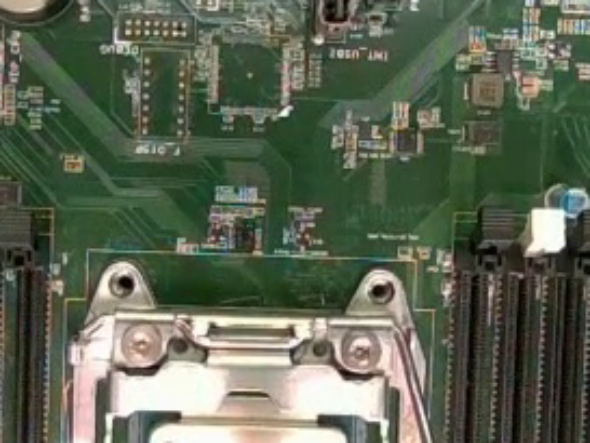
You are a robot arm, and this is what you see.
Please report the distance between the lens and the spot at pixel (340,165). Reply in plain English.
From the lens, the spot at pixel (340,165) is about 19.1 centimeters away.
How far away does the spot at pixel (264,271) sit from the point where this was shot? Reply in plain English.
Seen from the camera, the spot at pixel (264,271) lies at a depth of 18.9 centimeters.
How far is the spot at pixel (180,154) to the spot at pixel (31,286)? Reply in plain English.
The spot at pixel (31,286) lies at a distance from the spot at pixel (180,154) of about 4.3 centimeters.
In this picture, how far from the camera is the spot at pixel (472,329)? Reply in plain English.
By my estimate, the spot at pixel (472,329) is 19.1 centimeters from the camera.
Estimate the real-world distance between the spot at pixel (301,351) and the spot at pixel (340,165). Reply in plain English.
A straight line from the spot at pixel (301,351) to the spot at pixel (340,165) would be 4.2 centimeters long.
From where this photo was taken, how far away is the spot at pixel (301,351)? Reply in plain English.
Along the camera's viewing axis, the spot at pixel (301,351) is 18.5 centimeters out.
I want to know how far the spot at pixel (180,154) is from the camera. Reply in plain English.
From the lens, the spot at pixel (180,154) is about 18.8 centimeters away.
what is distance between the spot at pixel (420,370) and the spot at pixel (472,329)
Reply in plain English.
Between the spot at pixel (420,370) and the spot at pixel (472,329), the distance is 1.5 centimeters.
